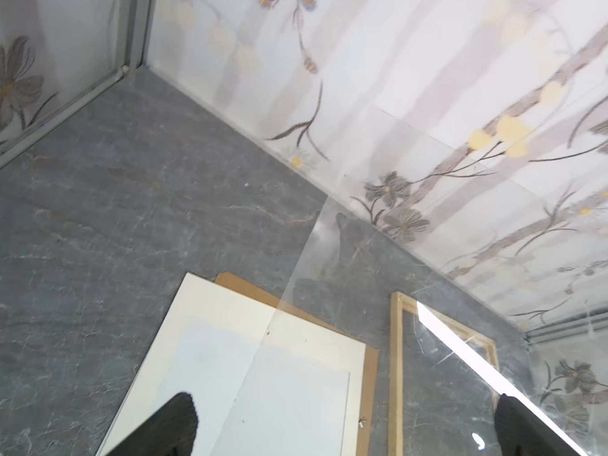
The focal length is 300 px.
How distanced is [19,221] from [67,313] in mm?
108

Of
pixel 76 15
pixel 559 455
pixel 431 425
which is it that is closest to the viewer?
pixel 559 455

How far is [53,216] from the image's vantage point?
39.0cm

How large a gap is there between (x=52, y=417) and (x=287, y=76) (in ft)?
1.647

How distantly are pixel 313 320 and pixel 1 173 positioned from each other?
410mm

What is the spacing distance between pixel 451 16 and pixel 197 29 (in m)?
0.387

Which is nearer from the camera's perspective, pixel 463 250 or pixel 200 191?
pixel 200 191

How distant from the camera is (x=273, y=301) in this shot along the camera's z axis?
0.468 meters

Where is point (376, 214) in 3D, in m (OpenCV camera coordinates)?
(0.175, -0.029, 0.687)

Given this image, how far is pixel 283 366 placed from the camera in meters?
0.430

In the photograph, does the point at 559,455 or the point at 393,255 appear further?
the point at 393,255

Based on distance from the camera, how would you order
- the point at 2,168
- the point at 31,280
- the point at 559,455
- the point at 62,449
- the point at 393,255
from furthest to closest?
1. the point at 393,255
2. the point at 2,168
3. the point at 31,280
4. the point at 62,449
5. the point at 559,455

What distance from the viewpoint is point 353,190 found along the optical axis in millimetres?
657

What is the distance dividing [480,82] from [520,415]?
1.669ft

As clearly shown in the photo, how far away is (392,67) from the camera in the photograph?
469mm

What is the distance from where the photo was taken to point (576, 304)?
728 millimetres

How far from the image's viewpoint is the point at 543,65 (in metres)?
0.404

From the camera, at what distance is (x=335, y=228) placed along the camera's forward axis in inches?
23.96

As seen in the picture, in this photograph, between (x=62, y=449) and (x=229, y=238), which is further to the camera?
(x=229, y=238)

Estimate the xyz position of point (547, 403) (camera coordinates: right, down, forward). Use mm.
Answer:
(686, 463, 743)

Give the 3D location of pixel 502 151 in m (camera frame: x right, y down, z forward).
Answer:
(0.365, -0.132, 0.509)

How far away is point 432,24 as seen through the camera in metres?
0.415

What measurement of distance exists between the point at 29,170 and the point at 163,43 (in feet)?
0.913
